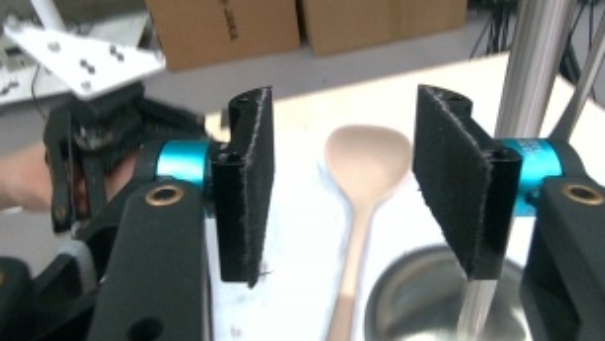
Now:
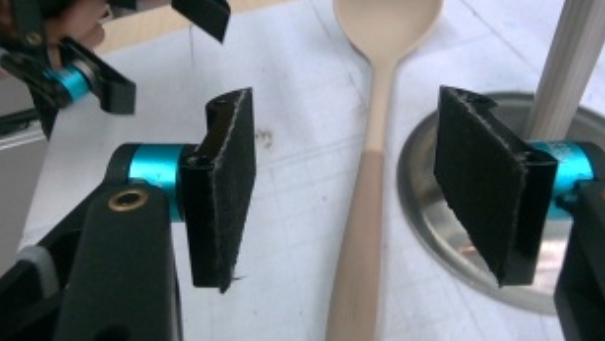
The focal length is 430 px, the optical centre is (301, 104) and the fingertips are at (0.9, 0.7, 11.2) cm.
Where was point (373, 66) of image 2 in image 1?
[354, 209]
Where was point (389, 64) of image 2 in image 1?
[367, 207]
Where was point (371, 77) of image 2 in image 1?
[351, 220]
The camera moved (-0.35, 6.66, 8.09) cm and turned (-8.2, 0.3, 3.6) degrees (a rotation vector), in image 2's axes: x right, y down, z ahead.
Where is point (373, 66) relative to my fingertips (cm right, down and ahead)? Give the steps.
Match in image 1: (354, 209)
Lens distortion: small
With the camera's turn undone = (354, 209) rotated by (8.2, -0.3, -3.6) degrees = (355, 142)
Parallax in y = 142 - 66 = 76 px
Pixels from centre = 142 - 104 = 38 px
Depth = (focal length * move down - pixels from centre * move ahead) / parallax = (430 * 6.66 - 38 * 8.09) / 76 = (2863.8 - 307.42) / 76 = 2556.38 / 76 = 33.6 cm
Right of the camera = (x - centre x) * depth / focal length = (373 - 301) * 33.6 / 430 = 5.6 cm
Down from the camera = (y - centre y) * depth / focal length = (66 - 104) * 33.6 / 430 = -3.0 cm
Offset = (right, down, depth) - fingertips = (5.6, -3.0, 33.6) - (0.9, 0.7, 11.2) = (4.7, -3.7, 22.4) cm
Between the fingers? no
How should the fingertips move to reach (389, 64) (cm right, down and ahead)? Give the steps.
Match in image 1: (367, 207)
Lens distortion: small
With the camera's turn undone = (367, 207) rotated by (8.2, -0.3, -3.6) degrees = (368, 140)
Parallax in y = 140 - 64 = 76 px
Pixels from centre = 140 - 104 = 36 px
Depth = (focal length * move down - pixels from centre * move ahead) / parallax = (430 * 6.66 - 36 * 8.09) / 76 = (2863.8 - 291.24) / 76 = 2572.56 / 76 = 33.8 cm
Right of the camera = (x - centre x) * depth / focal length = (389 - 301) * 33.8 / 430 = 6.9 cm
Down from the camera = (y - centre y) * depth / focal length = (64 - 104) * 33.8 / 430 = -3.1 cm
Offset = (right, down, depth) - fingertips = (6.9, -3.1, 33.8) - (0.9, 0.7, 11.2) = (6.0, -3.8, 22.6) cm
Between the fingers? no
